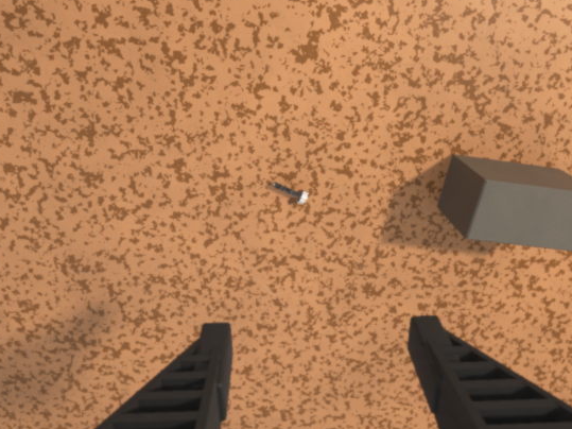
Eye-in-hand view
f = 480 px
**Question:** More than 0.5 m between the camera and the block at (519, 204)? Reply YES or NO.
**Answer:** NO

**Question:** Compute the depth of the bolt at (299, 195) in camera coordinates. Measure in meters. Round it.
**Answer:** 0.24 m

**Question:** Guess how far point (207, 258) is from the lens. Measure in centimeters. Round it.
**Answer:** 26 cm

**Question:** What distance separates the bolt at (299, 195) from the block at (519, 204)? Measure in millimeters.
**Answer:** 102 mm

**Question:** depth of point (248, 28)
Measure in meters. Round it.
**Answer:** 0.21 m

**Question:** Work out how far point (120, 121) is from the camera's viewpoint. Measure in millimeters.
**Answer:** 224 mm

